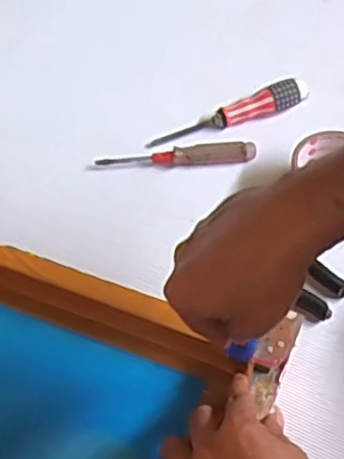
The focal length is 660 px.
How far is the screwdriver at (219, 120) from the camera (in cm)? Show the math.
Edges: (147, 149), (304, 86)
Physical size across the line of sight ≈ 18.8 cm
Size in the image = √((304 - 147)² + (149 - 86)²) = 169 px
Depth = focal length × physical size / size in the image = 660 × 18.8 / 169 = 73.4 cm
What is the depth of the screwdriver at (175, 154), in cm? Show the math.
Edges: (93, 164), (256, 151)
Physical size across the line of sight ≈ 17.5 cm
Size in the image = √((256 - 93)² + (164 - 151)²) = 164 px
Depth = focal length × physical size / size in the image = 660 × 17.5 / 164 = 70.4 cm
